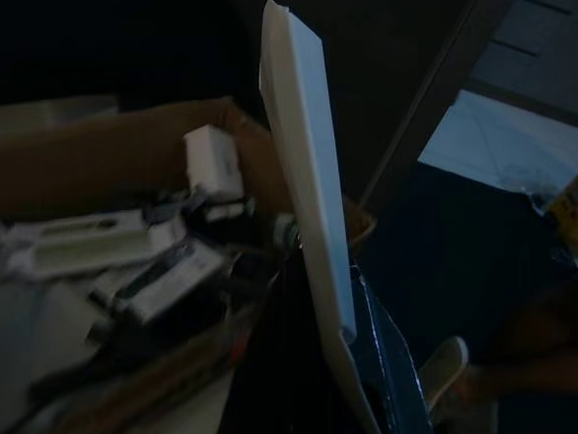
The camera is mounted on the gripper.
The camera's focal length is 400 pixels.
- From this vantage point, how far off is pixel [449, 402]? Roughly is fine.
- Its depth is about 34 inches.
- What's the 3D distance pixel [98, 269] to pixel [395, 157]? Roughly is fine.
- Looks like 21 inches.
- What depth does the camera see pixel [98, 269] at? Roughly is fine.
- Depth: 14 inches.
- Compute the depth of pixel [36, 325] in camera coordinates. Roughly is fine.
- Roughly 12 inches from the viewpoint.
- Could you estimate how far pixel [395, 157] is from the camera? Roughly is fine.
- Looks like 28 inches.
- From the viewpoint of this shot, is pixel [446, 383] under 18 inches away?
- No
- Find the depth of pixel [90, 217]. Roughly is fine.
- Approximately 15 inches.
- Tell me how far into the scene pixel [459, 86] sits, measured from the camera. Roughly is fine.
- Pixel [459, 86] sits about 25 inches away.
